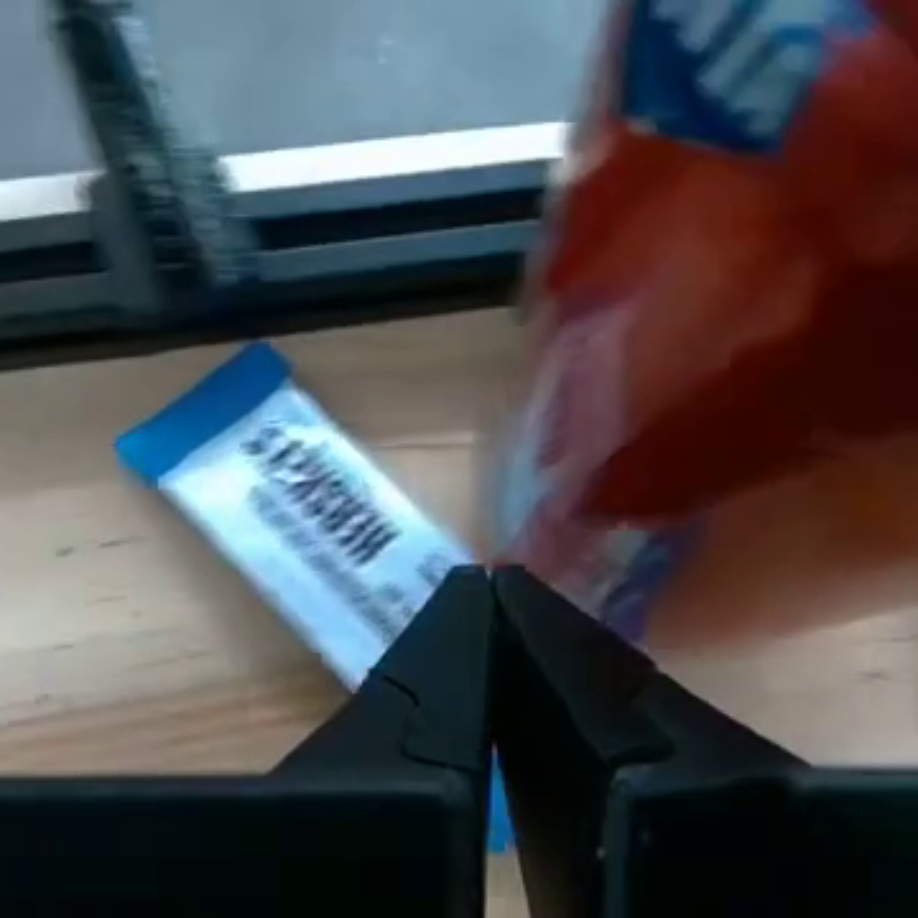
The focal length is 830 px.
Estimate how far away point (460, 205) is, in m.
0.160
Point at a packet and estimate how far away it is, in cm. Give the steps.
Location: (246, 457)
Edge pixels: (236, 564), (353, 447)
Size in the image = √((353 − 236)² + (564 − 447)²) = 165 px
Real size ≈ 2.9 cm
Distance = focal length × real size / size in the image = 830 × 2.9 / 165 = 14.6 cm
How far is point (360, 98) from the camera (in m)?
0.186
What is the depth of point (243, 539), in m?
0.143
